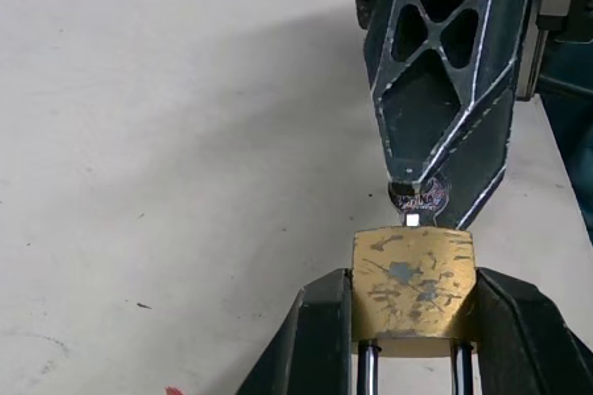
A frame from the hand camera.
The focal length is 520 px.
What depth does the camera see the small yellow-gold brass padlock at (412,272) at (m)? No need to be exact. The camera is 0.09 metres from the small yellow-gold brass padlock at (412,272).
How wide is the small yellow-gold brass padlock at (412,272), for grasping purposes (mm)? About 22 millimetres across.
